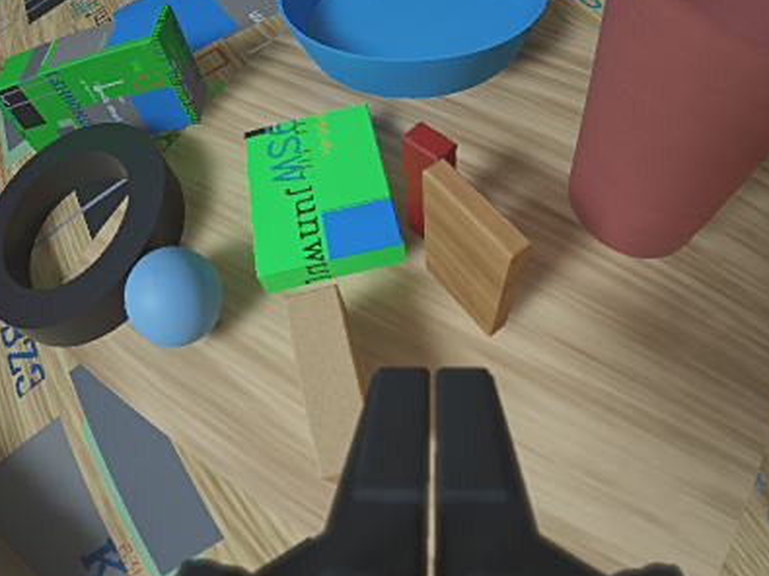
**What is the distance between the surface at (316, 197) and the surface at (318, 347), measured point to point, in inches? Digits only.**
3.0

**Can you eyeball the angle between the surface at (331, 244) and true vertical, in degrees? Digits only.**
90

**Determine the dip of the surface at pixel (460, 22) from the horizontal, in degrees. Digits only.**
0

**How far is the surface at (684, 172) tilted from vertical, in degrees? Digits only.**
4

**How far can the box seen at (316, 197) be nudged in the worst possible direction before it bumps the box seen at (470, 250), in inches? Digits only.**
0.3

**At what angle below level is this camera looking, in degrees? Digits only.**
65

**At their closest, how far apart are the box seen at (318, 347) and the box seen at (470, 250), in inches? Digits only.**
1.5

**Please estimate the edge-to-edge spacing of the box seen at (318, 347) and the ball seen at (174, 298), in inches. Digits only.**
1.3

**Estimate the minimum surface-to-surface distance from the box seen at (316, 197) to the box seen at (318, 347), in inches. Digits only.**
0.9

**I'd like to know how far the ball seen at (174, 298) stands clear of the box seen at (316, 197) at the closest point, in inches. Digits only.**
0.6

